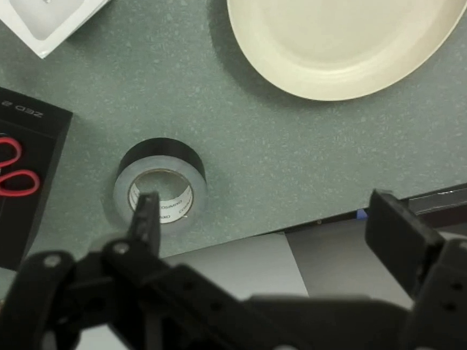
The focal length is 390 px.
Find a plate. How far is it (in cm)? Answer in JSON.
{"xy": [344, 81], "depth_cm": 45.8}
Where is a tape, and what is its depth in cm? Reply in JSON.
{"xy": [162, 148], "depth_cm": 47.8}
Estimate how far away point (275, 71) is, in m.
0.447
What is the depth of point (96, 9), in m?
0.348
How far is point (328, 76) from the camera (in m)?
0.460
